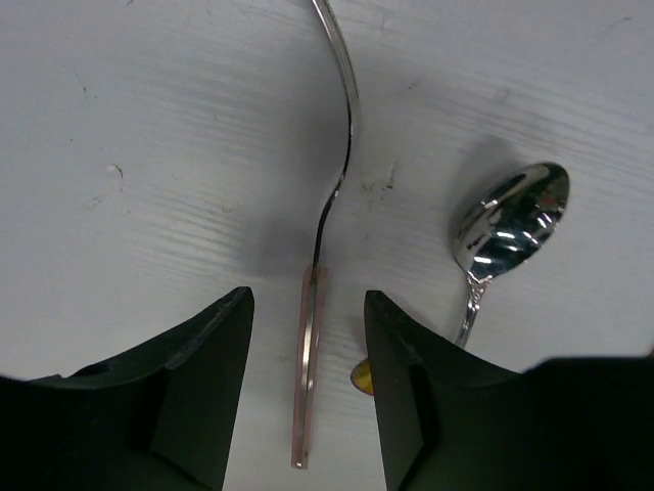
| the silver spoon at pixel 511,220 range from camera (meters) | 0.130 |
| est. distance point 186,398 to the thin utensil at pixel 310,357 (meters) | 0.100 |
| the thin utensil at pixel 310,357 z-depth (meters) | 0.176 |
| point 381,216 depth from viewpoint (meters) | 0.148 |
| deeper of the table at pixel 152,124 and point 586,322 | point 586,322 |
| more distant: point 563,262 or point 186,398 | point 563,262 |
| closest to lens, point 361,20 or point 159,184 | point 361,20 |
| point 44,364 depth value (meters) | 0.177 |
